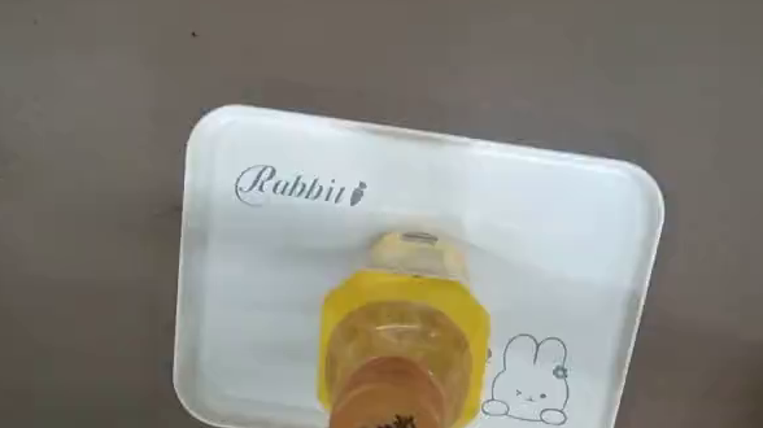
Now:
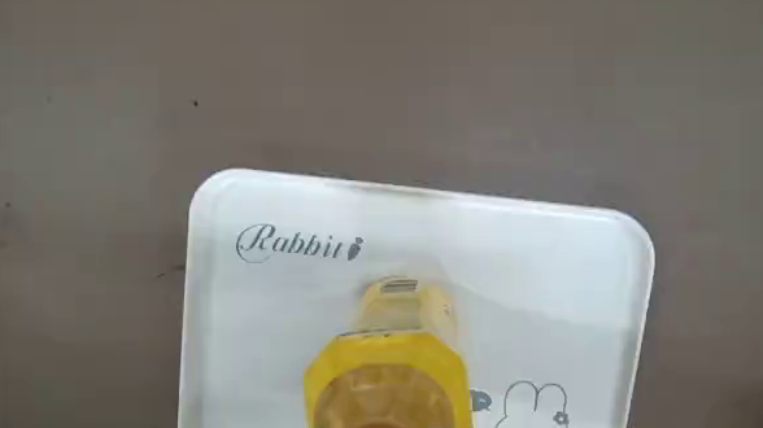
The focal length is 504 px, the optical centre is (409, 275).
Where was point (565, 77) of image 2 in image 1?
[584, 19]
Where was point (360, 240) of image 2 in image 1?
[363, 185]
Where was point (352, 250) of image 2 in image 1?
[354, 196]
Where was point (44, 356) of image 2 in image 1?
[36, 295]
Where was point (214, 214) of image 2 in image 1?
[213, 153]
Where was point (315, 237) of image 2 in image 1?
[317, 181]
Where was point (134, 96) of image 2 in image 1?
[128, 23]
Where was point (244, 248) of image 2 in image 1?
[243, 190]
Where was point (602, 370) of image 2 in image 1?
[604, 326]
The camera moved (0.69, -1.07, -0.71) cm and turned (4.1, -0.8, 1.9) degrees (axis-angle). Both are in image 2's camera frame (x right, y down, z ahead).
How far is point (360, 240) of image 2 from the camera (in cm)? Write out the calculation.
In image 1: (363, 185)
Lens distortion: small
Without the rotation = (363, 185) rotated by (-4.1, 0.8, -1.9) degrees = (368, 223)
Shift in y = 223 - 240 = -17 px
Pixels from centre = 223 - 275 = -52 px
Depth = (focal length * move down - pixels from centre * move ahead) / shift = (504 * (-1.07) - (-52) * (-0.71)) / (-17) = (-539.28 - 36.92) / (-17) = -576.2 / (-17) = 33.9 cm
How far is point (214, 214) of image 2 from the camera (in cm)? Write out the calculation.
In image 1: (213, 153)
Lens distortion: small
Without the rotation = (213, 153) rotated by (-4.1, 0.8, -1.9) degrees = (220, 197)
Shift in y = 197 - 214 = -17 px
Pixels from centre = 197 - 275 = -78 px
Depth = (focal length * move down - pixels from centre * move ahead) / shift = (504 * (-1.07) - (-78) * (-0.71)) / (-17) = (-539.28 - 55.38) / (-17) = -594.66 / (-17) = 35.0 cm
